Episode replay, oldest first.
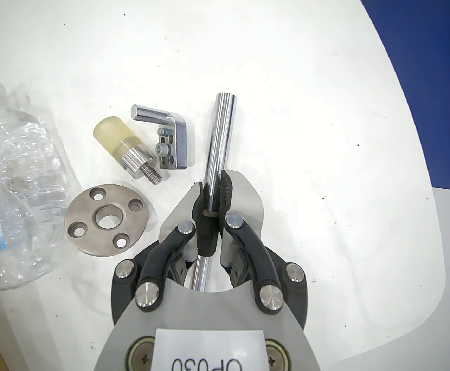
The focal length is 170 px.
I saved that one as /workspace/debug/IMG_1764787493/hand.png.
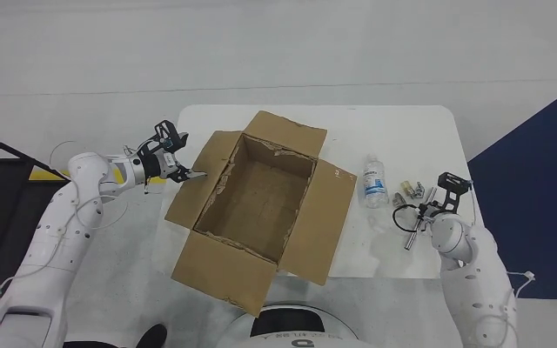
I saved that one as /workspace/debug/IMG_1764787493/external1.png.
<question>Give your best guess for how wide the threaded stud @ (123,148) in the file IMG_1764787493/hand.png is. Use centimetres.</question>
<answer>2.4</answer>
